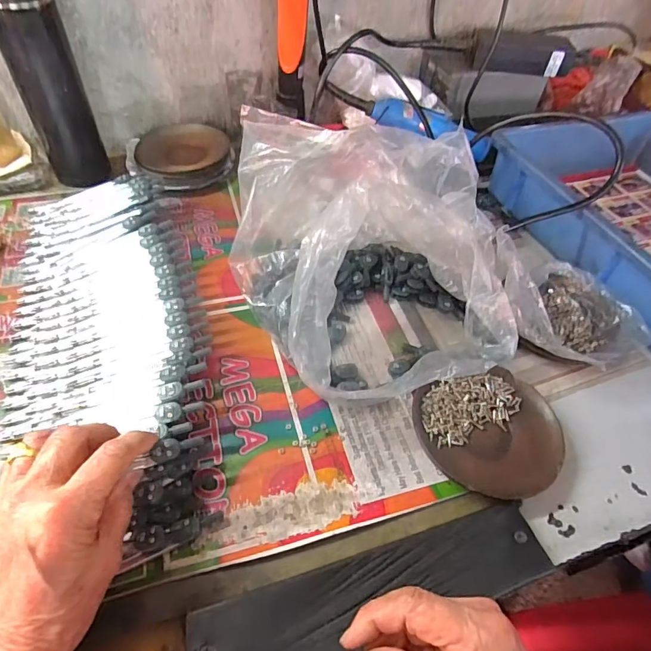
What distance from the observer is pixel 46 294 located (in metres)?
0.418

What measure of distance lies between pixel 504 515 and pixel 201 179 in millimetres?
487

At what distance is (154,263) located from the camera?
0.414 meters

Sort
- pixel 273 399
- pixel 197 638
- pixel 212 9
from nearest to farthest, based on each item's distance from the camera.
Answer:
pixel 197 638 < pixel 273 399 < pixel 212 9

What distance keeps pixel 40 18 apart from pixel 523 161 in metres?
0.518

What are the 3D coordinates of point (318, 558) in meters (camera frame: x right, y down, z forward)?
(-0.004, 0.151, 0.289)

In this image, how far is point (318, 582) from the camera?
27.3cm

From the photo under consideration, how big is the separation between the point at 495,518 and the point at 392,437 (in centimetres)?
9.0

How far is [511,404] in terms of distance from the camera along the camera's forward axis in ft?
1.217

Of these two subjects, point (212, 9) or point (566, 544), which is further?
point (212, 9)

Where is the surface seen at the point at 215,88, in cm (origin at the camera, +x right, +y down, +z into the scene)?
(-14.4, -31.0, 58.2)

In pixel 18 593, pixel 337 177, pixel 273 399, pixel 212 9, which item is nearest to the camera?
pixel 18 593

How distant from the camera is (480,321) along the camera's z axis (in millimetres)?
410

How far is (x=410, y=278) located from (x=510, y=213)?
0.667 feet

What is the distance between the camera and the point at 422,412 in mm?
353

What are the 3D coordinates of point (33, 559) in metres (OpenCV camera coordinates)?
(-0.138, 0.110, 0.209)

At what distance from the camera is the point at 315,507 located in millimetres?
311

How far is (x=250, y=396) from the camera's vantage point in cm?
37.0

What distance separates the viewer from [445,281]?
16.54 inches

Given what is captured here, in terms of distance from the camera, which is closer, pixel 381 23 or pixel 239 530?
pixel 239 530

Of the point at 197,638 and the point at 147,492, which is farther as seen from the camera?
the point at 147,492

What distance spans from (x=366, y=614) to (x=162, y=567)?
5.17 inches

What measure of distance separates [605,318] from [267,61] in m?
0.516
